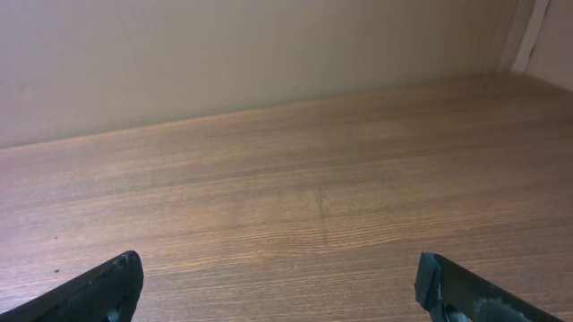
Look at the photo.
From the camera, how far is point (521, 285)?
Looks like 0.242 m.

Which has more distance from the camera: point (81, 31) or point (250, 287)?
Point (81, 31) is the farther one.

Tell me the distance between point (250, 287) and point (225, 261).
Somewhere around 0.044 m.

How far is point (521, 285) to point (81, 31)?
Roughly 0.713 m.

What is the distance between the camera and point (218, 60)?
It's roughly 0.569 m from the lens.

